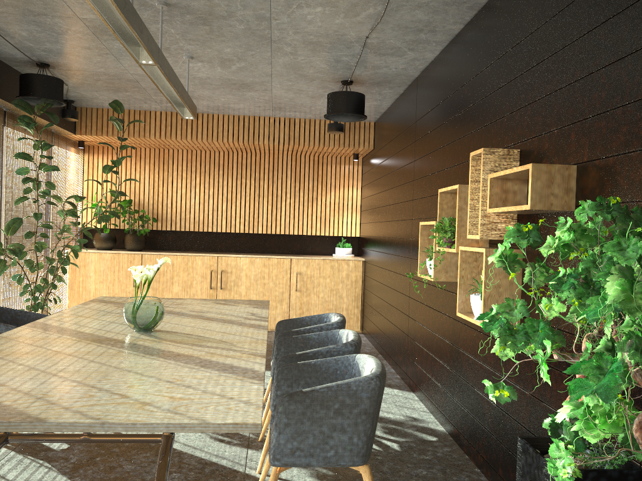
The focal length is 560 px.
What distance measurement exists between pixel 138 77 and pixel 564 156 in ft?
17.6

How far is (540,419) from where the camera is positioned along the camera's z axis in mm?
3179

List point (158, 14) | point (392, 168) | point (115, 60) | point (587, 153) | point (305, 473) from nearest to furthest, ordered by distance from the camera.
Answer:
point (587, 153)
point (305, 473)
point (158, 14)
point (115, 60)
point (392, 168)

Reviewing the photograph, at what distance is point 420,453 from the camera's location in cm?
434

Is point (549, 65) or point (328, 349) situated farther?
point (328, 349)

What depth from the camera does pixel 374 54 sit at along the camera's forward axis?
5.55m

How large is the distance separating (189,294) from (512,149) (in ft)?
22.3

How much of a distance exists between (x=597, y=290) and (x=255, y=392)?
157cm

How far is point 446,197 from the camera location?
4.46m

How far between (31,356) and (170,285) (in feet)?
20.0

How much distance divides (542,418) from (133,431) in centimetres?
223

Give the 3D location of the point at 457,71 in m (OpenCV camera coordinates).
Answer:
(1.19, -1.48, 4.84)

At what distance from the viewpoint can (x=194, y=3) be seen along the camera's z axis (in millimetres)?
4445

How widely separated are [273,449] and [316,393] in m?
0.38

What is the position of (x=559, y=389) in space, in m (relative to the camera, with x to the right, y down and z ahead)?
(1.28, 0.80, 2.98)

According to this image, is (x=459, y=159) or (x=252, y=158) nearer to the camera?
(x=459, y=159)

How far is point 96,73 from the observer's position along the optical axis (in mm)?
6611

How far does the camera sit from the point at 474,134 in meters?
4.39

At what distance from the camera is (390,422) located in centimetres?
502

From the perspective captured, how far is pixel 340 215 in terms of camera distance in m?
10.0

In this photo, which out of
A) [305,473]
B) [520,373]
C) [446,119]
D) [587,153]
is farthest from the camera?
[446,119]

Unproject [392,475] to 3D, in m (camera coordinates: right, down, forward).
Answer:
(0.51, 1.66, 3.93)

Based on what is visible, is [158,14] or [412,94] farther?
[412,94]
